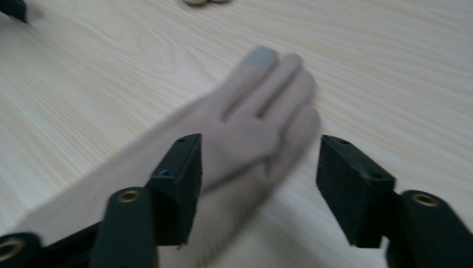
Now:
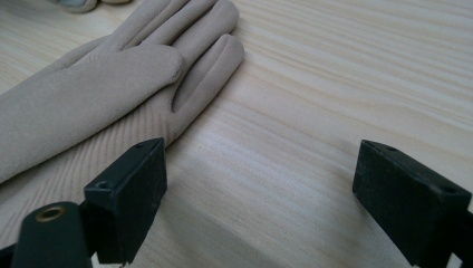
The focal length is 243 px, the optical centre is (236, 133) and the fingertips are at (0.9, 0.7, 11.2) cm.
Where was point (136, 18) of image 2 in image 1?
[233, 86]
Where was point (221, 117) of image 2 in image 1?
[298, 178]
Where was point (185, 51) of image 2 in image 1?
[275, 123]
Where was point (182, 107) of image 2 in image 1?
[274, 172]
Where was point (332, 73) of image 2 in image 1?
[395, 145]
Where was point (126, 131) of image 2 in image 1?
[232, 190]
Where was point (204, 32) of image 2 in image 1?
[289, 104]
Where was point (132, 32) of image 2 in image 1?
[230, 100]
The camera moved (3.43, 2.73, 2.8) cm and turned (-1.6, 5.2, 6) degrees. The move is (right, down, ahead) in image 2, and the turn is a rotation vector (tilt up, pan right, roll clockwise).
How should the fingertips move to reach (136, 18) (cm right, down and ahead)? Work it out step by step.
Same point in image 1: (233, 86)
Lens distortion: small
Corrected for the turn = (233, 86) rotated by (1.6, -5.2, -6) degrees = (205, 80)
Shift in x = 205 - 136 = 69 px
Pixels from centre = 205 - 236 = -31 px
Depth = (focal length · move right - pixels from centre · move ahead) / shift = (243 · 3.43 - (-31) · 2.8) / 69 = (833.49 - (-86.8)) / 69 = 920.29 / 69 = 13.3 cm
Right of the camera = (x - centre x) · depth / focal length = (136 - 236) · 13.3 / 243 = -5.5 cm
Down from the camera = (y - centre y) · depth / focal length = (18 - 133) · 13.3 / 243 = -6.3 cm
From the fingertips = (right, down, depth) - fingertips = (-5.5, -6.3, 13.3) - (0.9, 0.7, 11.2) = (-6.4, -7.0, 2.1) cm
Between the fingers? no
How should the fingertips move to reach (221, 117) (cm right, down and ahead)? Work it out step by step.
Same point in image 1: (298, 178)
Lens distortion: small
Corrected for the turn = (298, 178) rotated by (1.6, -5.2, -6) degrees = (279, 165)
Shift in x = 279 - 221 = 58 px
Pixels from centre = 279 - 236 = 43 px
Depth = (focal length · move right - pixels from centre · move ahead) / shift = (243 · 3.43 - 43 · 2.8) / 58 = (833.49 - 120.4) / 58 = 713.09 / 58 = 12.3 cm
Right of the camera = (x - centre x) · depth / focal length = (221 - 236) · 12.3 / 243 = -0.8 cm
Down from the camera = (y - centre y) · depth / focal length = (117 - 133) · 12.3 / 243 = -0.8 cm
From the fingertips = (right, down, depth) - fingertips = (-0.8, -0.8, 12.3) - (0.9, 0.7, 11.2) = (-1.7, -1.5, 1.1) cm
Between the fingers? maybe
